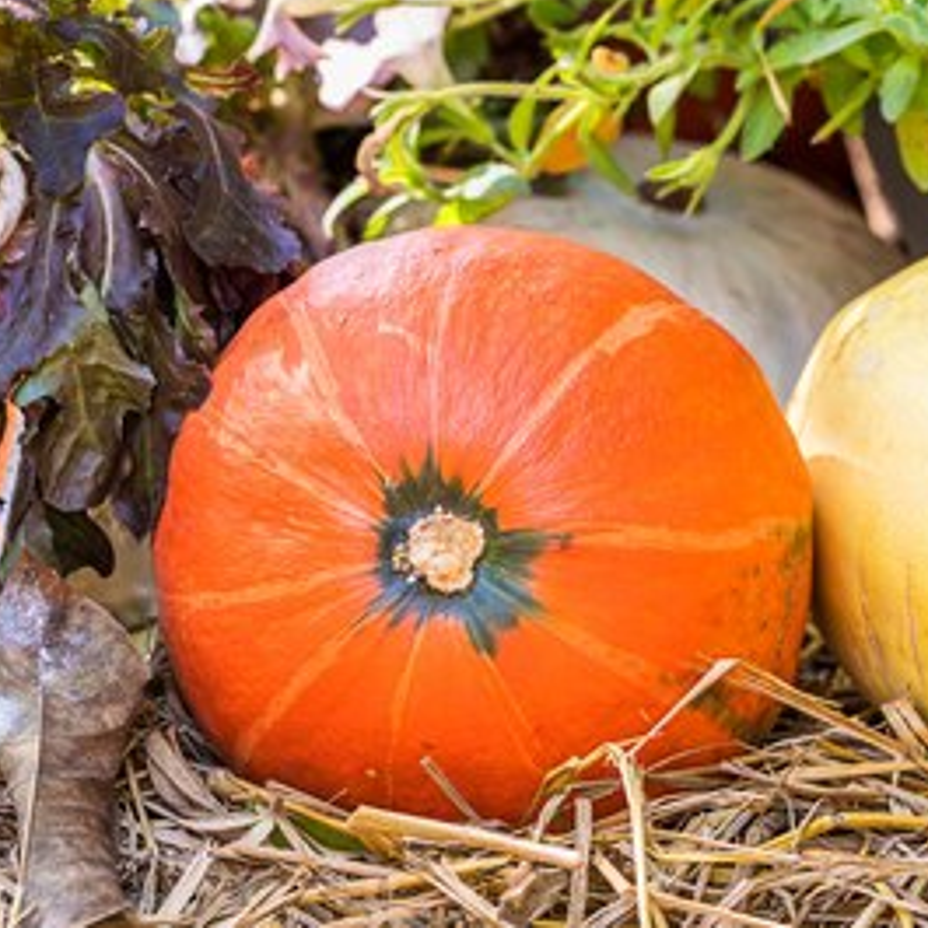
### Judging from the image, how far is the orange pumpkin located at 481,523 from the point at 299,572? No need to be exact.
approx. 53 millimeters

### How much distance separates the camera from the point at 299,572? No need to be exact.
approx. 1033 millimeters

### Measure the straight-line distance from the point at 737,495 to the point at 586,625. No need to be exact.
approx. 57 millimeters

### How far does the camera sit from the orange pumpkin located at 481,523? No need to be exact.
approx. 1030 millimeters

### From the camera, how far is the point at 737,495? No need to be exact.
approx. 1052 millimeters

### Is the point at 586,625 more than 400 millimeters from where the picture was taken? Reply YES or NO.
YES

